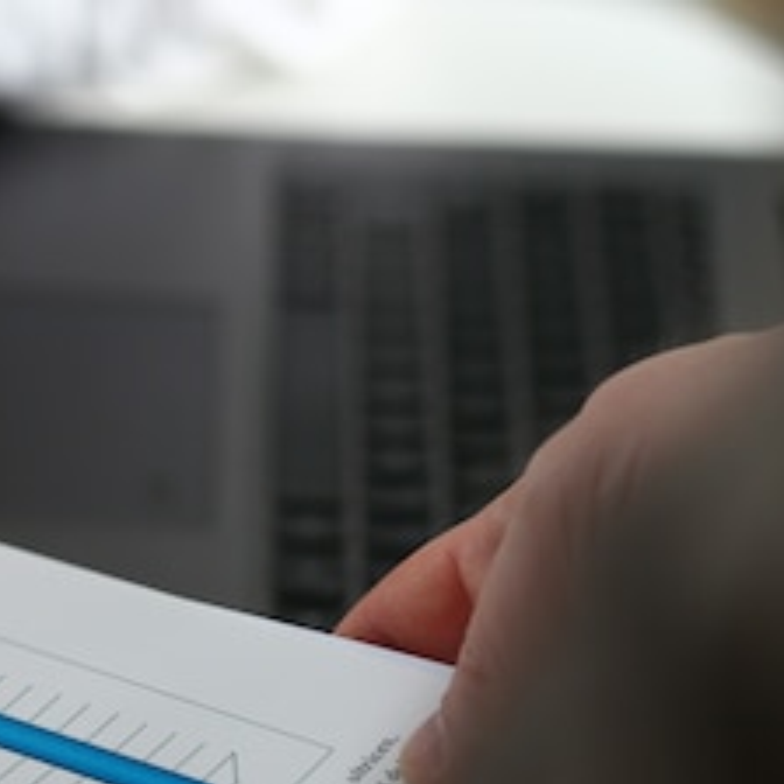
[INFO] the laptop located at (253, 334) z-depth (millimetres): 1108
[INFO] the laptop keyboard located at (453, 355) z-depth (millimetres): 1100
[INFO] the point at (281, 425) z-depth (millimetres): 1060
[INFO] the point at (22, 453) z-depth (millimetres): 1040
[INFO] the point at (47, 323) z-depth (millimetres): 1110
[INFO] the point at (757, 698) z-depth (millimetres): 551
